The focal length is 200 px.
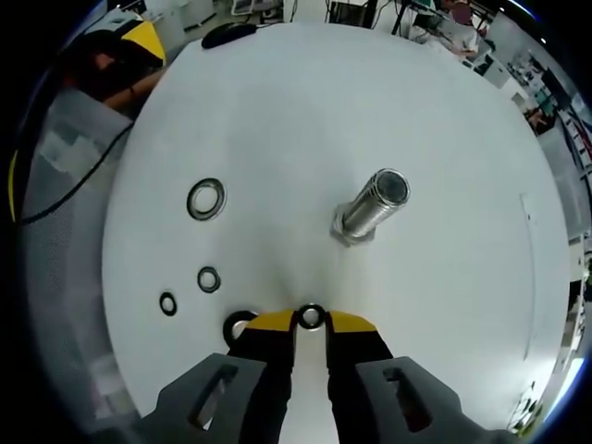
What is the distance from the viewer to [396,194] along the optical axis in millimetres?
73

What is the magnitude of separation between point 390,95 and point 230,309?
0.268 metres

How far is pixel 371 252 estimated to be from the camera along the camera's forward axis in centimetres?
13.2

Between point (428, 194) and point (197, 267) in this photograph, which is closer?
point (197, 267)

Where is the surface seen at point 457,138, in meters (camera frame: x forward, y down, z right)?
(0.170, -0.110, 0.192)

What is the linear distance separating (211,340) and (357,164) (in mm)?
176

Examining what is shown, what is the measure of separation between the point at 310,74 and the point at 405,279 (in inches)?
9.28

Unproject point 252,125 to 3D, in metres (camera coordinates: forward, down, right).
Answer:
(0.157, -0.092, -0.046)

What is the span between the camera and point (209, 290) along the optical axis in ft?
0.398

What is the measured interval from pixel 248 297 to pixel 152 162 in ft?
0.534

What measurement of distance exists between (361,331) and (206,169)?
0.158m

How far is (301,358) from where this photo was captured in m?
0.113

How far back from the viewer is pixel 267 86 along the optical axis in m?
0.173

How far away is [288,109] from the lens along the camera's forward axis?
16.3 centimetres

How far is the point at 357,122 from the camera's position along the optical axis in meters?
0.162

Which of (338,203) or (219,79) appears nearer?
(338,203)

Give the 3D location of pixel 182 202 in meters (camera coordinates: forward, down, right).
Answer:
(0.137, -0.020, -0.098)

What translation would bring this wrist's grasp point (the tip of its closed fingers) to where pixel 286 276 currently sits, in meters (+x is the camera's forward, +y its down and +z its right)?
(0.001, -0.029, -0.015)

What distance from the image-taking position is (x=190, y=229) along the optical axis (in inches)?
5.19

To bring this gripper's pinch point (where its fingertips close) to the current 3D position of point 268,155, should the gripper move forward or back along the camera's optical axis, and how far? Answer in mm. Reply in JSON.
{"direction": "forward", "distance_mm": 23}

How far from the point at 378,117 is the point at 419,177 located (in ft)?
0.242

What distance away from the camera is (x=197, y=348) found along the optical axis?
0.110 metres

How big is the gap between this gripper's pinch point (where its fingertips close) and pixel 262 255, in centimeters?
5.3

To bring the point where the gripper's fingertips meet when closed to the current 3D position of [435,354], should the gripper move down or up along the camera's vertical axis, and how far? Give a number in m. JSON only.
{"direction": "down", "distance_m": 0.047}

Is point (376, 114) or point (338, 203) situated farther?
point (376, 114)
